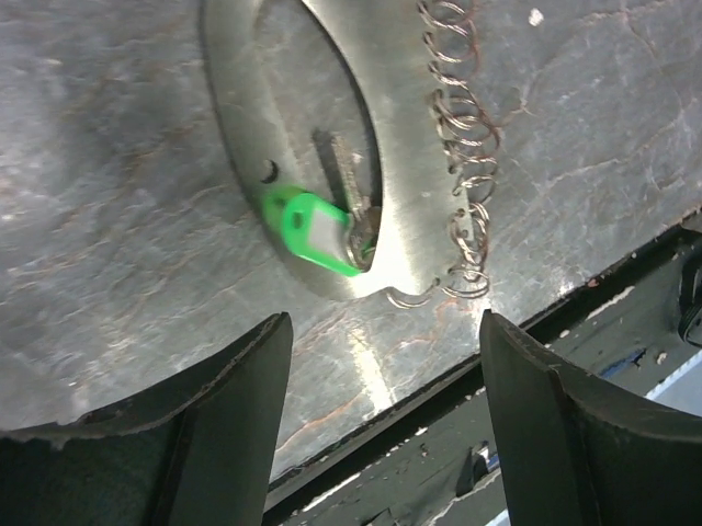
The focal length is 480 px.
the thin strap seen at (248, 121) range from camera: 16 centimetres.
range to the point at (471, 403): 26 centimetres.
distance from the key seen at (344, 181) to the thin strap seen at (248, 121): 4 centimetres.
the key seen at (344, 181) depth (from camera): 18 centimetres.
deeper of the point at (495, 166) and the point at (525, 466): The point at (495, 166).
